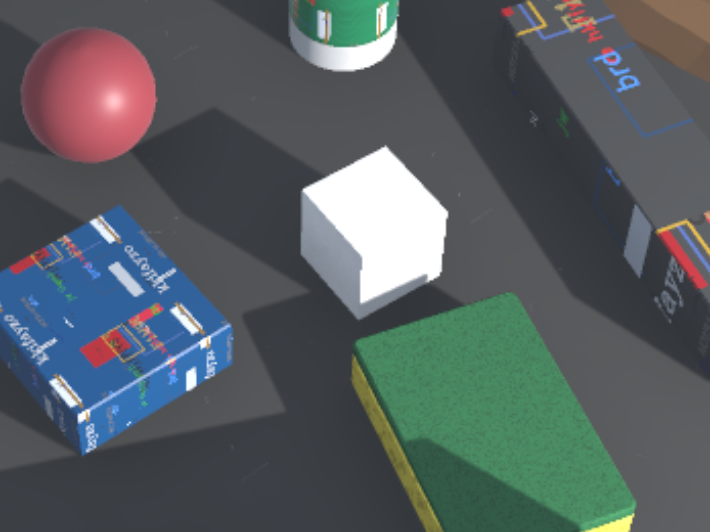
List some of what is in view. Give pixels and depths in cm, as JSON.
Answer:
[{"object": "ball", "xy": [89, 95], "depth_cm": 81.5}, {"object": "box", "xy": [101, 328], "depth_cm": 77.0}]

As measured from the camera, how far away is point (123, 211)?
0.806 metres

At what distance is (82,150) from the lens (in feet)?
2.715

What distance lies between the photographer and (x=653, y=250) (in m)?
0.807

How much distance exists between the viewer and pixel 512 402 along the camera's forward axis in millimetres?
757

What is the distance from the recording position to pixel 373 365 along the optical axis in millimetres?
766

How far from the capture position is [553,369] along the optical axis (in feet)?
2.518
